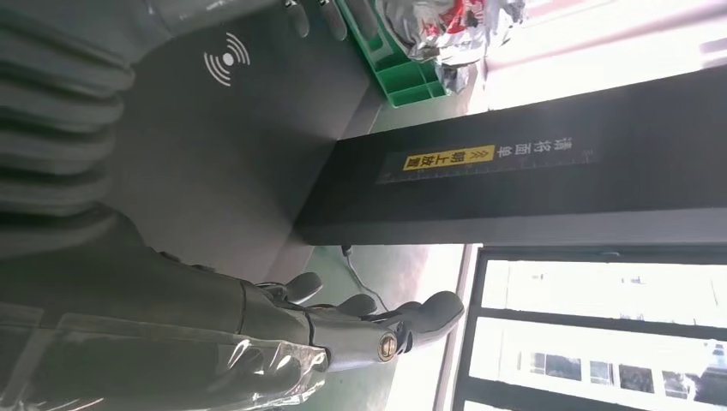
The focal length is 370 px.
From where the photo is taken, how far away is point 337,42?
1.593 ft

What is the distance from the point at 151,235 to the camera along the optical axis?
0.841ft
